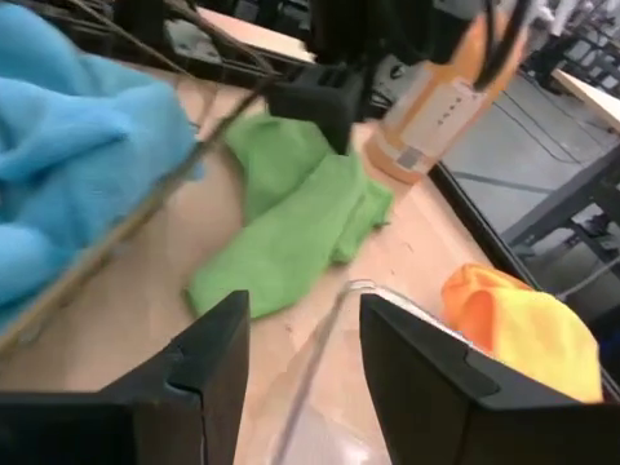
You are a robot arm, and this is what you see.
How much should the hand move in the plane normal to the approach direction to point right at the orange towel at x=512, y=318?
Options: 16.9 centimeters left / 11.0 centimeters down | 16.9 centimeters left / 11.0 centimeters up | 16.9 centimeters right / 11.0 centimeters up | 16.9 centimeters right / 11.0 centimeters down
16.9 centimeters right / 11.0 centimeters down
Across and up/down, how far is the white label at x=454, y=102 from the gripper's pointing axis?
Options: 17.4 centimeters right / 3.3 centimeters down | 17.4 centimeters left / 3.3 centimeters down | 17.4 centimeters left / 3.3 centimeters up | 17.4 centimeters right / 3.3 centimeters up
17.4 centimeters right / 3.3 centimeters up
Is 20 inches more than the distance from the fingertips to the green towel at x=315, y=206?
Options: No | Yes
Yes
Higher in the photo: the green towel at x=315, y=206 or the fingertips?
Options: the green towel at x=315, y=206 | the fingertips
the green towel at x=315, y=206
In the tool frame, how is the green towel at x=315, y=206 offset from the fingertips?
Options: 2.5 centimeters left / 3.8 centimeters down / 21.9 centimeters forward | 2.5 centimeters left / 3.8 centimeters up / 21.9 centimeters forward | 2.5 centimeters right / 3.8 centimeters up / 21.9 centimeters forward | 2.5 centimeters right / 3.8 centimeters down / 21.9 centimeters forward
2.5 centimeters right / 3.8 centimeters down / 21.9 centimeters forward
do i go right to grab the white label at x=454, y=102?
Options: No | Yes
Yes
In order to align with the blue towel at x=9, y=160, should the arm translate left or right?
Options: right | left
left
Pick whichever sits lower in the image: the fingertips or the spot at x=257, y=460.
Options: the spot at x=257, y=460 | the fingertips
the spot at x=257, y=460
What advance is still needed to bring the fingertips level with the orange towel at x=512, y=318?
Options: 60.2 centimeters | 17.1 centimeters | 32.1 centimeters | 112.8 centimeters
17.1 centimeters
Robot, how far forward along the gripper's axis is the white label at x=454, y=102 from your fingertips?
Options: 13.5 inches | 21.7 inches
13.5 inches
